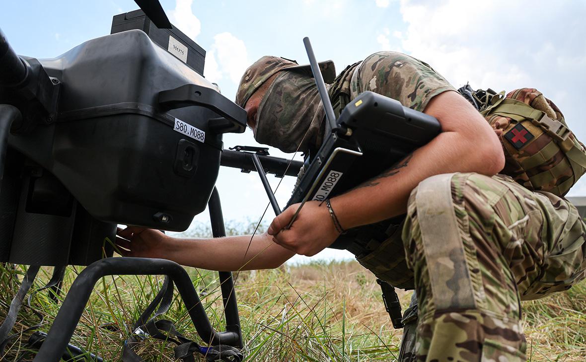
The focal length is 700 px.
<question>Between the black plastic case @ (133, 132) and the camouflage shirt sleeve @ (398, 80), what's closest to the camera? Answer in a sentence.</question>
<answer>Of the black plastic case @ (133, 132) and the camouflage shirt sleeve @ (398, 80), the camera is closer to the black plastic case.</answer>
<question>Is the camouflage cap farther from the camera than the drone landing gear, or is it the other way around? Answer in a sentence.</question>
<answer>Between the camouflage cap and the drone landing gear, the one lying at greater depth is the camouflage cap.</answer>
